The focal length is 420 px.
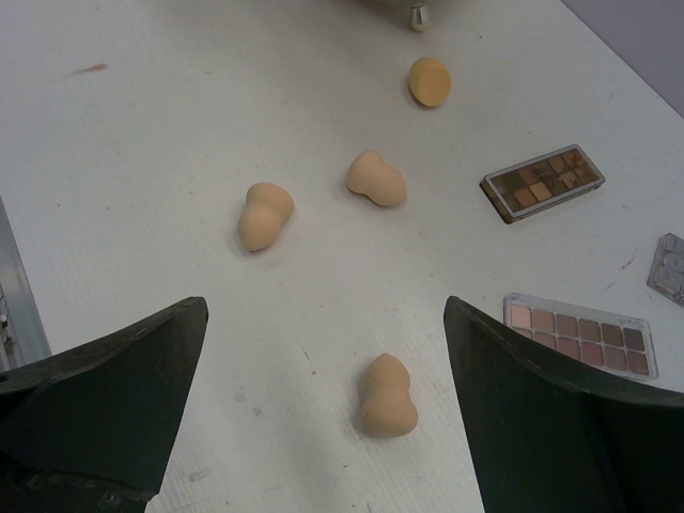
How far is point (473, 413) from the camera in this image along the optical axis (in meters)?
0.119

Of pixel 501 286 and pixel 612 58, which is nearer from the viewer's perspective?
pixel 501 286

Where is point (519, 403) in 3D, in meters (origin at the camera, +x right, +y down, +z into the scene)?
(0.038, 0.030, 0.089)

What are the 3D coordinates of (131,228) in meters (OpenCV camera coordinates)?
(-0.170, -0.028, 0.336)

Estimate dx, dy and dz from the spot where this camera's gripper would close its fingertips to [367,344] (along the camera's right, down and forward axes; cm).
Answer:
(2.6, 4.7, 17.5)

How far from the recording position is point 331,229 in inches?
14.32

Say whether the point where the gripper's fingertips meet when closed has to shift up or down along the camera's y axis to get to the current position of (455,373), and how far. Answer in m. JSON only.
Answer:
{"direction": "down", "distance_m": 0.020}

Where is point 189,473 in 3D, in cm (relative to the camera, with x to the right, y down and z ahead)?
(-9.9, 13.7, 26.9)

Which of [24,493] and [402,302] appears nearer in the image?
[24,493]

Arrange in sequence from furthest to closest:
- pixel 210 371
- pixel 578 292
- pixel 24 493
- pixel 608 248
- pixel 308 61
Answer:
1. pixel 308 61
2. pixel 608 248
3. pixel 578 292
4. pixel 210 371
5. pixel 24 493

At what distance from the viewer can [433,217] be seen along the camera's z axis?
0.385 meters

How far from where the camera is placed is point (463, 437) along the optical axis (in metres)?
0.305

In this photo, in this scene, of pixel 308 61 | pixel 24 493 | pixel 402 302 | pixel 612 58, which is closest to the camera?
pixel 24 493

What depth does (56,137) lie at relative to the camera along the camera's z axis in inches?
14.19

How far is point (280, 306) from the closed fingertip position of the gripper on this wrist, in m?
0.183

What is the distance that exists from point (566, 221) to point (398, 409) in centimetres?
26.6

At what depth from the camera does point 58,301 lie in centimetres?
30.2

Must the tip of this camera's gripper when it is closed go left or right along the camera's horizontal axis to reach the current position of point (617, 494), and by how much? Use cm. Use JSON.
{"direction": "right", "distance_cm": 4.7}

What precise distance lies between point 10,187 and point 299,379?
28.0 centimetres

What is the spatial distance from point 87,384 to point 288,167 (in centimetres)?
32.3

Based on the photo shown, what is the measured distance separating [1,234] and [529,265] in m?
0.438

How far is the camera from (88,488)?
0.271 ft

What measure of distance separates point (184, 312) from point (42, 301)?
0.783ft

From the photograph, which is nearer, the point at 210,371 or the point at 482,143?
the point at 210,371

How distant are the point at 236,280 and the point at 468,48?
0.396 m

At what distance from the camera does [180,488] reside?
26.4 centimetres

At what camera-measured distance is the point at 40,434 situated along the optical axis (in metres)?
0.069
